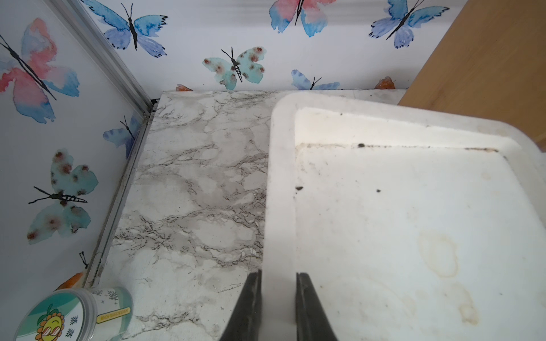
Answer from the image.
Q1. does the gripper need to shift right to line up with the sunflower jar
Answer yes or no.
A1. no

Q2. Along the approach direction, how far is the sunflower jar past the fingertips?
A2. 2.9 inches

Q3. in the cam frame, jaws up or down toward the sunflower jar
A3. down

